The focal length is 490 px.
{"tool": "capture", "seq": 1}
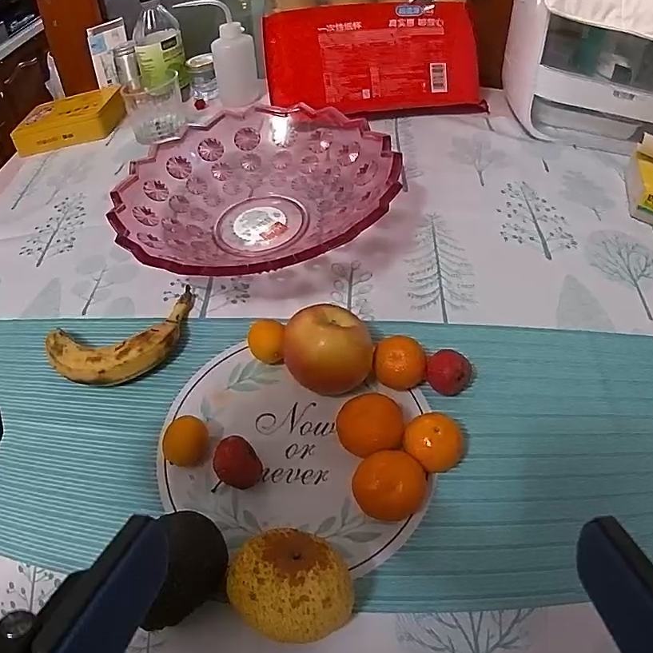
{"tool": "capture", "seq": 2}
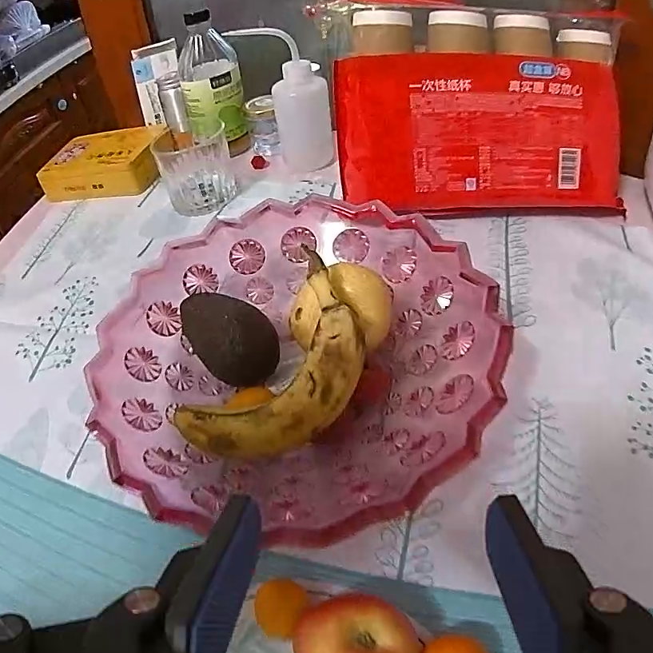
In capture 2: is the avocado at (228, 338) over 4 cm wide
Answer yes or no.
Yes.
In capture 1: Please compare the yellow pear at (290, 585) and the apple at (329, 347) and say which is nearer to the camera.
The yellow pear is the nearer one.
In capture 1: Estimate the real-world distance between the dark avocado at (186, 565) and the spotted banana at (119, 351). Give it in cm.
My estimate is 18.5 cm.
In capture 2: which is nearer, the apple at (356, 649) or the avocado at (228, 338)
The apple is nearer the lens.
